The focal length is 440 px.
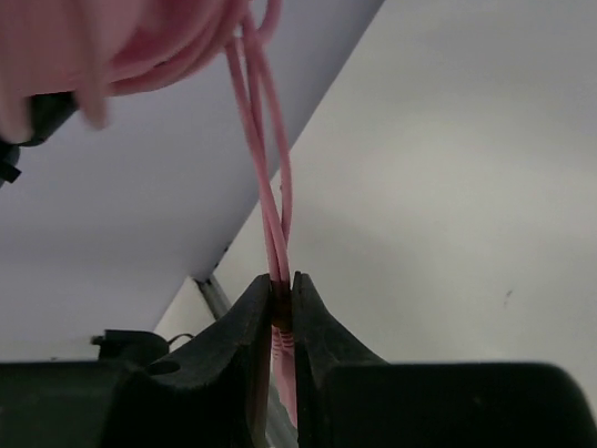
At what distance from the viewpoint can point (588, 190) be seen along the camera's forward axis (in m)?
0.285

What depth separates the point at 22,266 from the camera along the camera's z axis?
0.629m

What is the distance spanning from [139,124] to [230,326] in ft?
1.976

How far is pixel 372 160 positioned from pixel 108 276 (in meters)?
0.451

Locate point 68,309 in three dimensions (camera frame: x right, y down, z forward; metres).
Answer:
(-0.356, 0.133, 0.673)

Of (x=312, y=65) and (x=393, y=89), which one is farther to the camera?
(x=312, y=65)

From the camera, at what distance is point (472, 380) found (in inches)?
1.26

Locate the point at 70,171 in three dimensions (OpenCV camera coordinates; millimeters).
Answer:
(-322, -74, 617)

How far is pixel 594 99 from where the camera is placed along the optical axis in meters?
0.312

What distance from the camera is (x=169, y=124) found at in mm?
650

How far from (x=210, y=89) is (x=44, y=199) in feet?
0.929

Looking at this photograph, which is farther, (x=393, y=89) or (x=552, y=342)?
(x=393, y=89)

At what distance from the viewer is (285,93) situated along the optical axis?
0.704 metres

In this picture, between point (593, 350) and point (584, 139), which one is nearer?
point (593, 350)

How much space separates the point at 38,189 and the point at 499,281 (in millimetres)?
594

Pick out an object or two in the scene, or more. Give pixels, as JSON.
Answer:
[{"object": "cable", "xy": [265, 159]}]

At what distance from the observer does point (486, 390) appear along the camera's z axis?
1.24 inches

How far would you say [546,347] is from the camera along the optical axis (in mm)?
261
